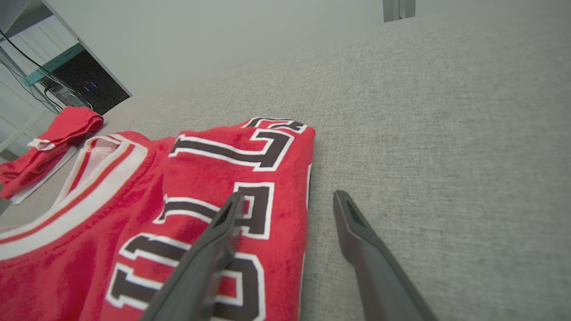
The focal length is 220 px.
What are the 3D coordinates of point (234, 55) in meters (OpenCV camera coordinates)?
(-0.145, -0.302, 0.636)

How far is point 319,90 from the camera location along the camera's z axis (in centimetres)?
18.8

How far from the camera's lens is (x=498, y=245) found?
0.260 feet

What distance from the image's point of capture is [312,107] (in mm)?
175

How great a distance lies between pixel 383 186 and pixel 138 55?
2.939ft

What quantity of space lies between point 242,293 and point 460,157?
115 millimetres

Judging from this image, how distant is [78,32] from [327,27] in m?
0.823

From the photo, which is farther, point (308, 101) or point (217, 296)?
point (308, 101)

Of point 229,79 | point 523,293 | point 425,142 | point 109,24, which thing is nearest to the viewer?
point 523,293

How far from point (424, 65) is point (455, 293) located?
156mm

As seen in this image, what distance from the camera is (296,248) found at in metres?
0.085

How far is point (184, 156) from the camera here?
10.4 centimetres

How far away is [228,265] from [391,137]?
0.357ft

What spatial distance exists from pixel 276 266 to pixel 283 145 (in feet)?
0.186

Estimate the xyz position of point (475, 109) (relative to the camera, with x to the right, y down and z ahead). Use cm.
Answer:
(10.8, -2.8, 12.1)

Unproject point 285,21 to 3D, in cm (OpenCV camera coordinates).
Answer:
(0.2, -33.6, 53.0)

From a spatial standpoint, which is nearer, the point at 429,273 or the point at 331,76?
the point at 429,273

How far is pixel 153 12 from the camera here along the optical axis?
59.5 centimetres

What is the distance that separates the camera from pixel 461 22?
7.64 inches

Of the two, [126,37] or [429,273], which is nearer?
[429,273]

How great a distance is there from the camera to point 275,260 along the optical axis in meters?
0.081

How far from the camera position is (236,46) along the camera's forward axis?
0.611m

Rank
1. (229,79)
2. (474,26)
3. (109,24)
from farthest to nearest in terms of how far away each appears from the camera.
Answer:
1. (109,24)
2. (229,79)
3. (474,26)
